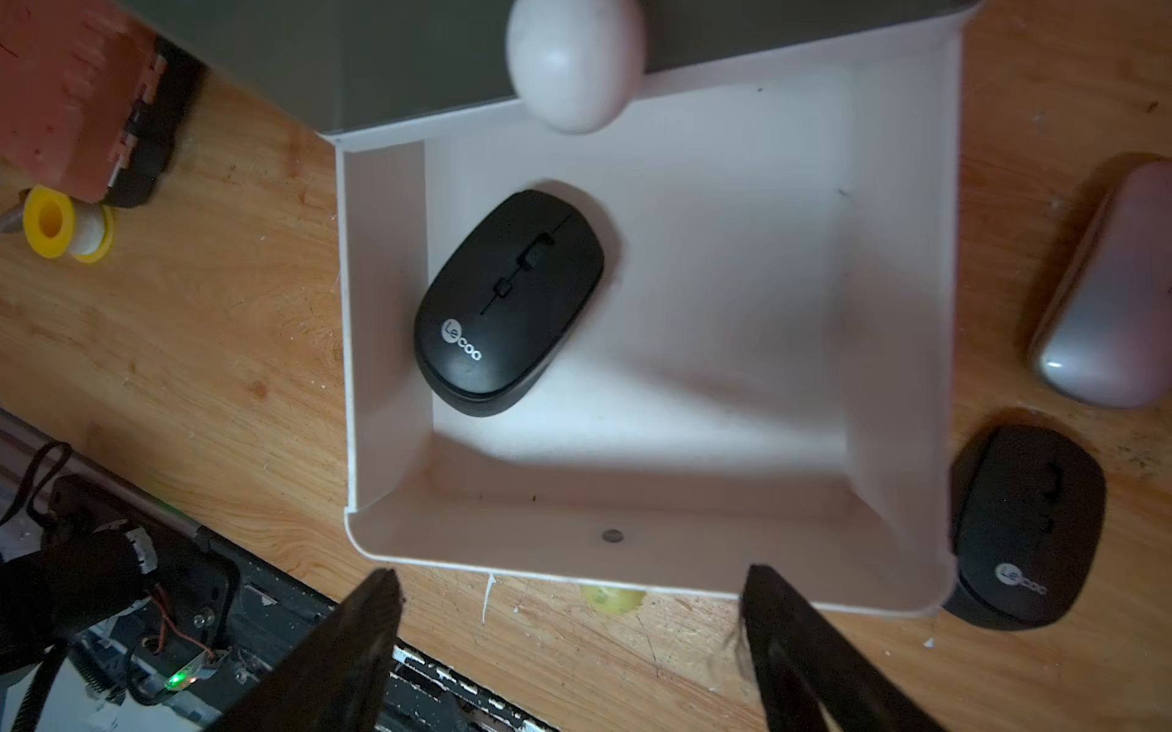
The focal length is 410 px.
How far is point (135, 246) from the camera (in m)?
0.349
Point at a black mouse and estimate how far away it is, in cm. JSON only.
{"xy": [506, 305], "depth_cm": 16.5}
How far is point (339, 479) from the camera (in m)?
0.306
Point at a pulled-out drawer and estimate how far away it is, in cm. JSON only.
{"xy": [937, 318], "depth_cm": 12.3}
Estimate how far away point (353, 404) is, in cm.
16.3
